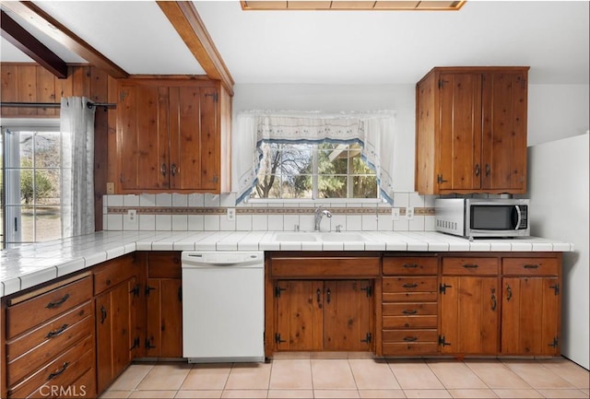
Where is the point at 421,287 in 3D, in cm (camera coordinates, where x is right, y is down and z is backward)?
(92, 64, -227)

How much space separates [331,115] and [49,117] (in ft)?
7.95

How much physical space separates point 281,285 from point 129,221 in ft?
5.15

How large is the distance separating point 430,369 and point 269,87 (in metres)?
2.62

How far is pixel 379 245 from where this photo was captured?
222 centimetres

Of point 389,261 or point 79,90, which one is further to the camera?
point 79,90

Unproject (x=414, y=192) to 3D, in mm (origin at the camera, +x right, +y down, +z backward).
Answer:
(1116, -69, -2932)

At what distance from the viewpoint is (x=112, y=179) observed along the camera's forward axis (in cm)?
280

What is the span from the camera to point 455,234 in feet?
8.30

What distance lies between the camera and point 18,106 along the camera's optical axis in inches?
102

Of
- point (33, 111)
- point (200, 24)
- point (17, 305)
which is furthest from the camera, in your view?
point (33, 111)

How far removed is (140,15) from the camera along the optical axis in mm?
1741

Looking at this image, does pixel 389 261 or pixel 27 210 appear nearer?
pixel 389 261

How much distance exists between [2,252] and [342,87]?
273 centimetres

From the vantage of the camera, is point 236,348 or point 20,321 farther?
point 236,348

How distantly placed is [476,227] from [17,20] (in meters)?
3.45

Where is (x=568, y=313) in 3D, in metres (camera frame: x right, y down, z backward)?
(2.03, 0.85, -2.33)

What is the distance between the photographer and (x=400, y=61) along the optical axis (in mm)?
2434

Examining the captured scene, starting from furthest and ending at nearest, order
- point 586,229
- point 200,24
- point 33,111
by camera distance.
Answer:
1. point 33,111
2. point 586,229
3. point 200,24

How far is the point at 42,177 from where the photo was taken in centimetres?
268

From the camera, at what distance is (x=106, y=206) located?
112 inches

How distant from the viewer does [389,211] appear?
2.93 meters

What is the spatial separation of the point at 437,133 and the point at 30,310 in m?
2.79
